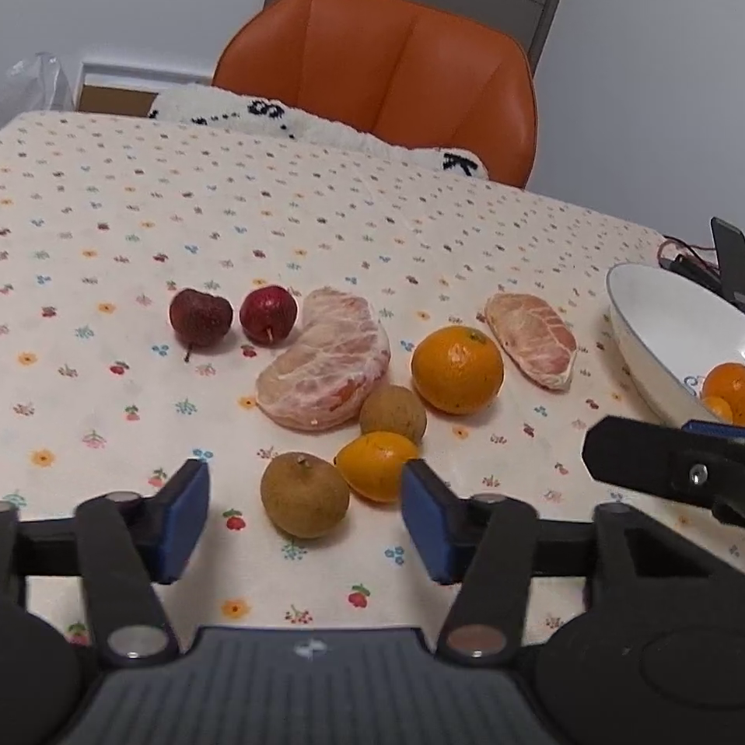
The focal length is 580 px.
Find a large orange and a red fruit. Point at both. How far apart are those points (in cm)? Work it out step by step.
Large orange: at (459, 364), depth ≈ 22.8 cm
Red fruit: at (268, 311), depth ≈ 24.0 cm
Gap across the image ≈ 8.0 cm
Depth gap = 24.0 − 22.8 = 1.2 cm
Distance = √(gap across the image² + depth gap²) = √(8.0² + 1.2²) = 8.1 cm
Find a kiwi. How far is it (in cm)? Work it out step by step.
Pixel: (303, 490)
Edge pixels: (270, 461), (334, 526)
Apparent size = √((334 − 270)² + (526 − 461)²) = 91 px
Real size ≈ 2.7 cm
Depth = focal length × real size ÷ apparent size = 580 × 2.7 ÷ 91 = 17.2 cm
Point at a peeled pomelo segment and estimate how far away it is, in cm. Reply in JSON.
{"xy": [320, 381], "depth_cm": 21.3}
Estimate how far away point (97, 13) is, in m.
1.370
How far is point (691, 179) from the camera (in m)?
1.046
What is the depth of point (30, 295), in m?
0.237
